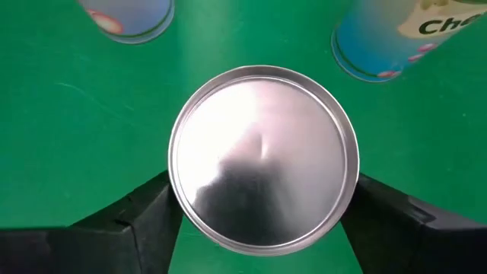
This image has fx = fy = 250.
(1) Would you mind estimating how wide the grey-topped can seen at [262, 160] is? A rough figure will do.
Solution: 7 centimetres
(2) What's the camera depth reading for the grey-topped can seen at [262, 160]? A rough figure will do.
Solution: 9 centimetres
